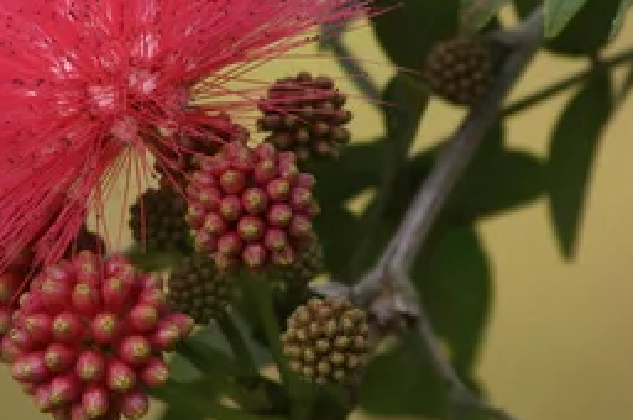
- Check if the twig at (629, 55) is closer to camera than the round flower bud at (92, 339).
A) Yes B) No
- B)
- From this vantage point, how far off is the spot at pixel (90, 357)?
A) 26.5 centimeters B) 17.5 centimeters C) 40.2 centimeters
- A)
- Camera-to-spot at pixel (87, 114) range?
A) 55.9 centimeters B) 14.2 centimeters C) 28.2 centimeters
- C)
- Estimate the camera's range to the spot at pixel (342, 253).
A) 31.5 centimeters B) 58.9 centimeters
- A)
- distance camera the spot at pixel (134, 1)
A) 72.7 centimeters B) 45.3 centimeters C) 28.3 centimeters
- C)
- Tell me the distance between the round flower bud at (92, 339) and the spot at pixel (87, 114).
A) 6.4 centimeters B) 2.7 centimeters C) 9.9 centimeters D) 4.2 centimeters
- B)
